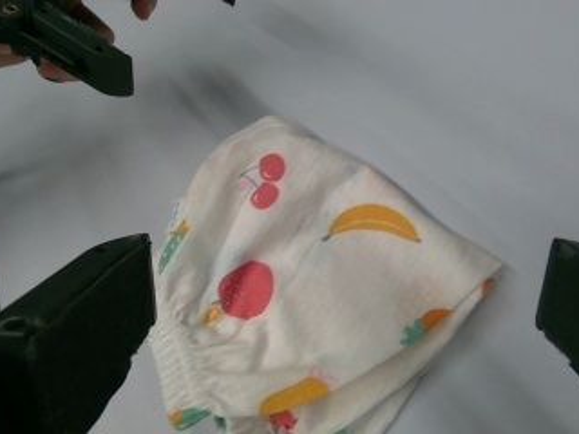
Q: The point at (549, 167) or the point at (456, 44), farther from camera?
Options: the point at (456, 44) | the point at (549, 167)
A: the point at (456, 44)
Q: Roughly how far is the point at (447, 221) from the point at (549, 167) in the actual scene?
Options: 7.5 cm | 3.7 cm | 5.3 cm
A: 5.3 cm
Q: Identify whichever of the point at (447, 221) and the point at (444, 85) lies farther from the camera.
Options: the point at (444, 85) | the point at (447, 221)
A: the point at (444, 85)
